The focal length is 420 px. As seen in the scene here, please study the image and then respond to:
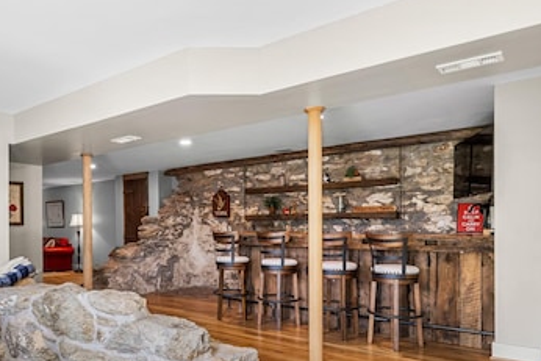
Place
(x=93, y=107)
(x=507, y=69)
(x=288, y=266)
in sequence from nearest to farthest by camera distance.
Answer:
(x=507, y=69)
(x=93, y=107)
(x=288, y=266)

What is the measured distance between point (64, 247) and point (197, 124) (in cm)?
666

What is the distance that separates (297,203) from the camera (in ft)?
24.8

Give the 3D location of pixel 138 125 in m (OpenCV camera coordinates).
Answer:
(-1.34, -0.54, 4.16)

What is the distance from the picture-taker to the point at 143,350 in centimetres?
245

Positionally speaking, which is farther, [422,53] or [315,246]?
[315,246]

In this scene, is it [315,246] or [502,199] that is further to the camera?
[502,199]

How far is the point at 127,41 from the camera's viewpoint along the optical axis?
123 inches

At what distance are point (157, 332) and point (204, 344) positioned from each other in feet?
1.00

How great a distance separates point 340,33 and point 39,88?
2.76 m

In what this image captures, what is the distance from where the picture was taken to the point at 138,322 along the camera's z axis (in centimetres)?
256

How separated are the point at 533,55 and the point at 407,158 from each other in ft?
12.0

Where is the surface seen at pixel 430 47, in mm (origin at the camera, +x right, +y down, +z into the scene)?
(872, -735, 2831)

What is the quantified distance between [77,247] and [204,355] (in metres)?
9.31

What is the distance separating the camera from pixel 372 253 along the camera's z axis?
4694 millimetres

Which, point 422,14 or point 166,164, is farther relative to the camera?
point 166,164

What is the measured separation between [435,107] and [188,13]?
3204mm

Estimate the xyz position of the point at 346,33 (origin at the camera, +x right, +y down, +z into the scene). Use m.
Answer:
(0.44, -0.93, 3.09)

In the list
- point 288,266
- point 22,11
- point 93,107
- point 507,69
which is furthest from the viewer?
point 288,266

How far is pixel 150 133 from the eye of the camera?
4.57 metres

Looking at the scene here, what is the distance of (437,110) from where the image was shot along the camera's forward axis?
17.3ft

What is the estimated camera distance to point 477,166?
6.14 meters

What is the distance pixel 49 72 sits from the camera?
356 cm
